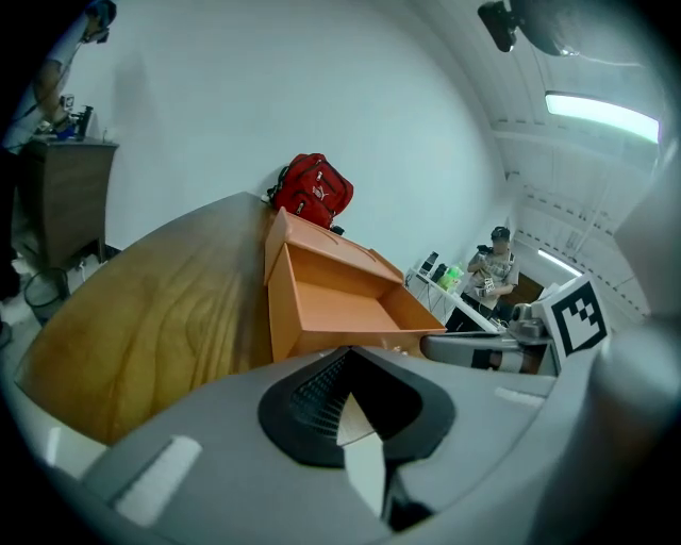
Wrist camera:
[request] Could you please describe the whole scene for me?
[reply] A gripper is held over a wooden table on which an open orange box and a red backpack sit against a pale wall. A person stands at the left edge near a cabinet, and another person in a cap is in the background on the right. Bright lights are mounted on the white ceiling.
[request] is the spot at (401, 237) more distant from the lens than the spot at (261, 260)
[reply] Yes
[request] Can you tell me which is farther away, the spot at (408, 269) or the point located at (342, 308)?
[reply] The spot at (408, 269)
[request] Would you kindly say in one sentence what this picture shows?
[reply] It is a wide-angle view from a gripper facing an open orange box on a wooden table, with a red backpack behind it and people in the room.
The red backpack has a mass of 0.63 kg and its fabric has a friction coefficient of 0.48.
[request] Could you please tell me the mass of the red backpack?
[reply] The red backpack has a mass of 0.63 kg.
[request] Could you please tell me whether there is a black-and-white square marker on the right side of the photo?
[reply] Yes, there is.
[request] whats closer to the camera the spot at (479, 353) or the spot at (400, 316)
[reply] The spot at (479, 353)
